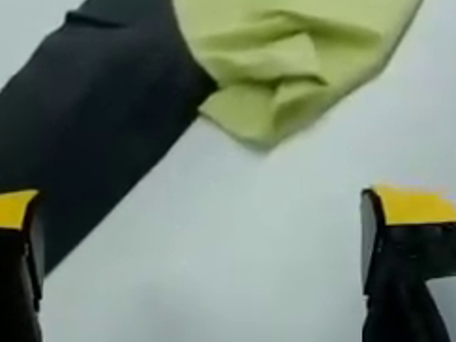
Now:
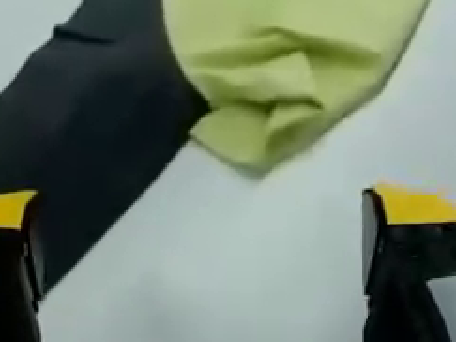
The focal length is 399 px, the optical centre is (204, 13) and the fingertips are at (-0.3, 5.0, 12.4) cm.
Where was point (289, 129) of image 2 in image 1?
[294, 105]
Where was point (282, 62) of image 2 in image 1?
[287, 43]
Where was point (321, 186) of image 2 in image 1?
[324, 163]
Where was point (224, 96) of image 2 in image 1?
[231, 76]
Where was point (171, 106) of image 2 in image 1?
[177, 92]
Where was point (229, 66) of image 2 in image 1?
[236, 49]
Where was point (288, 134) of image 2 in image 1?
[293, 109]
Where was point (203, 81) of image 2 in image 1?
[211, 63]
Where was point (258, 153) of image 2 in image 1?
[264, 128]
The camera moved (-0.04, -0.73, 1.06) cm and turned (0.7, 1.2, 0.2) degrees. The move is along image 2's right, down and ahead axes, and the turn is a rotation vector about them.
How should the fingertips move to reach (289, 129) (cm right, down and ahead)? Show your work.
Match in image 1: (294, 105)
Lens distortion: small
Corrected for the turn = (294, 105) rotated by (-0.7, -1.2, -0.2) degrees = (286, 109)
Disparity in y = 109 - 129 = -20 px
Pixels from centre = 109 - 13 = 96 px
Depth = (focal length × move down - pixels from centre × move ahead) / disparity = (399 × (-0.73) - 96 × 1.06) / (-20) = (-291.27 - 101.76) / (-20) = -393.03 / (-20) = 19.7 cm
Right of the camera ≈ 4.4 cm
Down from the camera ≈ 5.9 cm
From the fingertips = (right, down, depth) - fingertips = (4.4, 5.9, 19.7) - (-0.3, 5.0, 12.4) = (4.7, 0.9, 7.3) cm
Is that point where the fingertips would close? no
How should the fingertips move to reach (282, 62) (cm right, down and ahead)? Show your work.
Match in image 1: (287, 43)
Lens distortion: too large to triangulate
Depth ≈ 23.2 cm
Right of the camera = (x - centre x) × depth / focal length = (282 - 204) × 23.2 / 399 = 4.5 cm
Down from the camera = (y - centre y) × depth / focal length = (62 - 13) × 23.2 / 399 = 2.8 cm
From the fingertips = (right, down, depth) - fingertips = (4.5, 2.8, 23.2) - (-0.3, 5.0, 12.4) = (4.8, -2.2, 10.8) cm
Is that point where the fingertips would close? no
